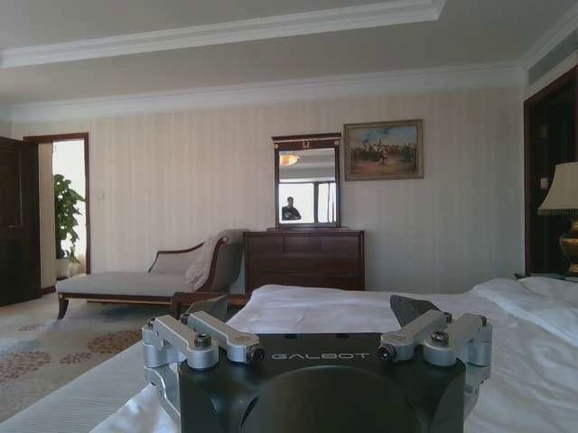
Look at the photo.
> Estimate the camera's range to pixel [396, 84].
3.61 m
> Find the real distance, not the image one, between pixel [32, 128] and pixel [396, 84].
4.35 m
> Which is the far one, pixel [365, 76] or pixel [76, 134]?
Pixel [76, 134]
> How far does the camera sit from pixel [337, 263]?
3.29 m
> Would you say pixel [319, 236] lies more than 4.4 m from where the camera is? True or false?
False
